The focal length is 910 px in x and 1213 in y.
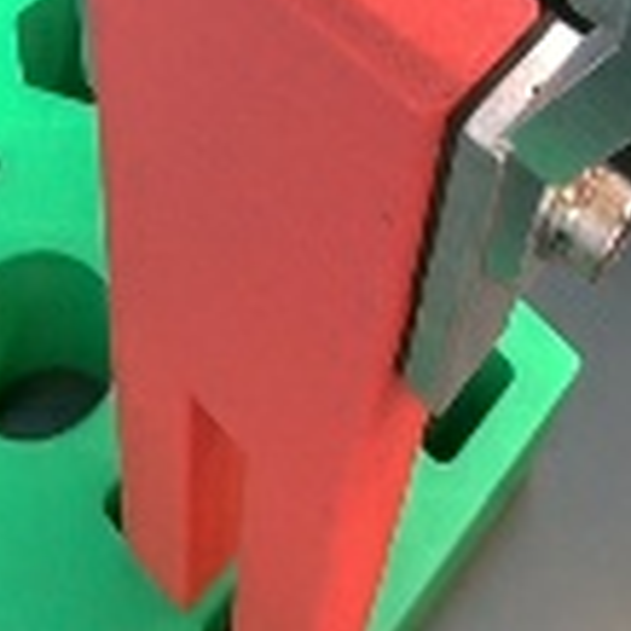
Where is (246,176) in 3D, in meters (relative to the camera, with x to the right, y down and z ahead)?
(-0.010, -0.015, 0.132)

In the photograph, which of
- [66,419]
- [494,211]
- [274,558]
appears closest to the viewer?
[494,211]

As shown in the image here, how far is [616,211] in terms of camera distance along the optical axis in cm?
11.1

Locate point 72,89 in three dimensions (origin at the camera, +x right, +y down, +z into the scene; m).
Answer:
(-0.101, -0.070, 0.370)

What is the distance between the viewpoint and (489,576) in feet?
0.983

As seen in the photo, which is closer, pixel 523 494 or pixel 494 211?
pixel 494 211

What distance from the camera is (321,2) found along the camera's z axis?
11.1 centimetres

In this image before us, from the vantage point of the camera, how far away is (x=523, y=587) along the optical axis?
0.983 feet

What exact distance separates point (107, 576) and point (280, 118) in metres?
0.138

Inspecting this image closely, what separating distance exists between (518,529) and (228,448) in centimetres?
14.1

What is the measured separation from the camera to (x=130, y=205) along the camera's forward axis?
0.157 meters

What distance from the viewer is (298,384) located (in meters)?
0.146

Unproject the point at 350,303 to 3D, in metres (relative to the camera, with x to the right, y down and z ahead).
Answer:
(0.005, -0.001, 0.129)

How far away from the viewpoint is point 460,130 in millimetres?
110

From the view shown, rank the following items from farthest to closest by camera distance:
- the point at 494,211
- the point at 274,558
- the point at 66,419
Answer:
the point at 66,419, the point at 274,558, the point at 494,211

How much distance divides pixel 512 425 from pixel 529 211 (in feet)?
0.536

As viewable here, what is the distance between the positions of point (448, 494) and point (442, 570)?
0.052 feet

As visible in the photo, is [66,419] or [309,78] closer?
[309,78]

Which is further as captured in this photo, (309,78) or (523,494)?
(523,494)

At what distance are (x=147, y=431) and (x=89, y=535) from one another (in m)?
0.053

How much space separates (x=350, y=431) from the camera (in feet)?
0.467

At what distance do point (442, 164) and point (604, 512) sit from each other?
0.229m

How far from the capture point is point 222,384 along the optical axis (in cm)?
16.2
